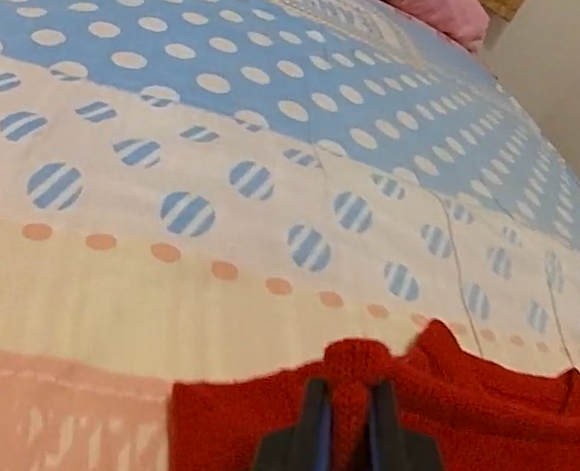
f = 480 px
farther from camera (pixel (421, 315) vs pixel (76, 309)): pixel (421, 315)
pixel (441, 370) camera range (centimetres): 23.6
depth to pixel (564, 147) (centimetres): 172.1
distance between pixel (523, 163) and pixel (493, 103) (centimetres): 23.3
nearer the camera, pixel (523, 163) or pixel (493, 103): pixel (523, 163)
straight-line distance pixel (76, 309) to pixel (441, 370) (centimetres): 18.1
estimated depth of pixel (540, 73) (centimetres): 169.1
